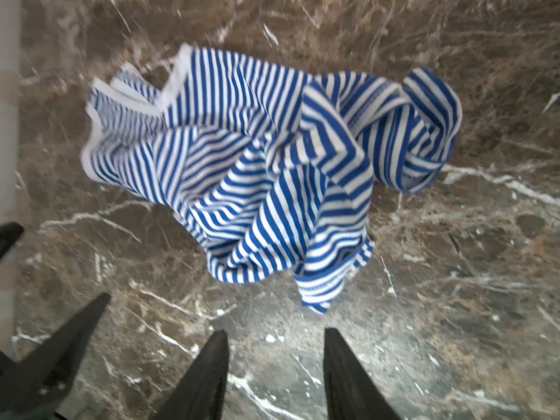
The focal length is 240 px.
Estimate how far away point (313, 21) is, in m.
0.228
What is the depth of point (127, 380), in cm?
32.5
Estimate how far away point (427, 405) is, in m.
0.198
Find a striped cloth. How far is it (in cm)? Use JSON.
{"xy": [258, 145], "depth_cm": 15.4}
